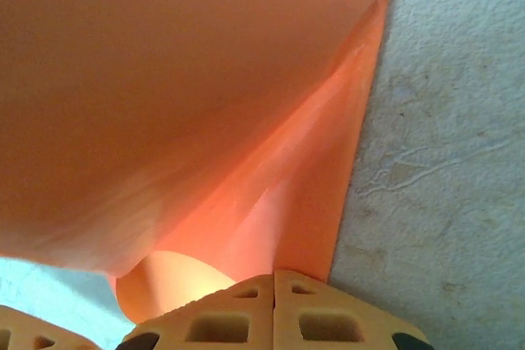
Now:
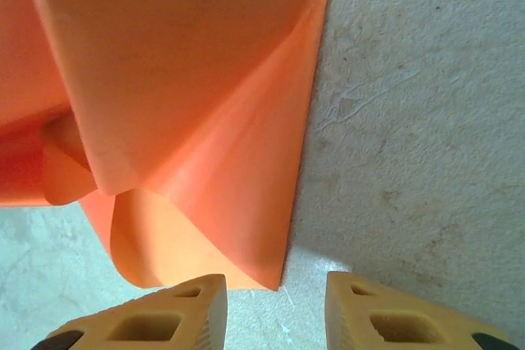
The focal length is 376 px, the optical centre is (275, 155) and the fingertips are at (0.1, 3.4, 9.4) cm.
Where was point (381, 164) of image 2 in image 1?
[443, 249]
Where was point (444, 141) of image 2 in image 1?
out of view
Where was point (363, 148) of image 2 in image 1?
[420, 226]
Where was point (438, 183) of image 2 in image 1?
[523, 286]
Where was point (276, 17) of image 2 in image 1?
[314, 60]
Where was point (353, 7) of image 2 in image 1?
[418, 49]
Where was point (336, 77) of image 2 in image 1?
[389, 136]
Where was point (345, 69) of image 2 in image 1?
[402, 126]
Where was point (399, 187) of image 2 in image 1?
[466, 280]
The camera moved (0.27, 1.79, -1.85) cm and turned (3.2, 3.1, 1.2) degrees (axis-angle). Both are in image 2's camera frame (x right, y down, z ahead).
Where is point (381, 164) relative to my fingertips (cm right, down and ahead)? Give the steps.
In image 1: (443, 249)
Lens distortion: small
Without the rotation = (443, 249) rotated by (-3.2, -3.1, -1.2) degrees = (424, 266)
Parallax in y = 266 - 164 = 102 px
Pixels from centre = 266 - 155 = 111 px
Depth = (focal length × move down - pixels from centre × move ahead) / parallax = (376 × 1.79 - 111 × (-1.85)) / 102 = (673.04 - (-205.35)) / 102 = 878.39 / 102 = 8.6 cm
Right of the camera = (x - centre x) × depth / focal length = (381 - 275) × 8.6 / 376 = 2.4 cm
Down from the camera = (y - centre y) × depth / focal length = (164 - 155) × 8.6 / 376 = 0.2 cm
From the fingertips = (right, down, depth) - fingertips = (2.4, 0.2, 8.6) - (0.1, 3.4, 9.4) = (2.3, -3.2, -0.8) cm
If I closed now, would that point be between the fingertips? no
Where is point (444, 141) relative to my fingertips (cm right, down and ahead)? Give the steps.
In image 1: out of view, so can't triangulate
Depth ≈ 7.8 cm
Right of the camera = (x - centre x) × depth / focal length = (444 - 275) × 7.8 / 376 = 3.5 cm
Down from the camera = (y - centre y) × depth / focal length = (141 - 155) × 7.8 / 376 = -0.3 cm
From the fingertips = (right, down, depth) - fingertips = (3.5, -0.3, 7.8) - (0.1, 3.4, 9.4) = (3.4, -3.7, -1.6) cm
If I closed now, would that point be between the fingertips? no
